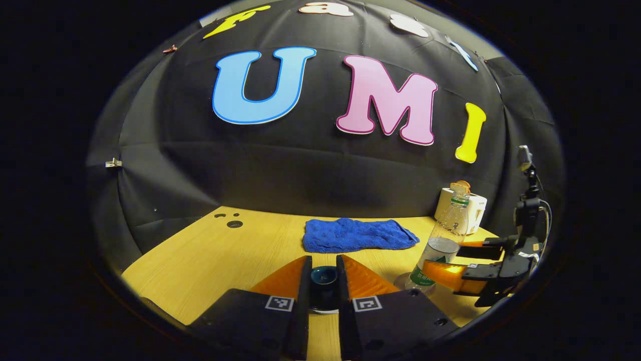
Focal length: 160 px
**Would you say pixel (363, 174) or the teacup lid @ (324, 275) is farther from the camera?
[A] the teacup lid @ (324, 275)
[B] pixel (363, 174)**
[B] pixel (363, 174)

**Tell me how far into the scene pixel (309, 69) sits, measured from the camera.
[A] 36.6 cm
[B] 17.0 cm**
[A] 36.6 cm

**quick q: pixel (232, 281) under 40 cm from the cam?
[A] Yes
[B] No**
[A] Yes

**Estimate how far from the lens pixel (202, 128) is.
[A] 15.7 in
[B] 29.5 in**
[A] 15.7 in

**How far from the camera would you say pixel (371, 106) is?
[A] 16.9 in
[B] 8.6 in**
[A] 16.9 in

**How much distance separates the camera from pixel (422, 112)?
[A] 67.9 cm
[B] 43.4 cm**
[B] 43.4 cm

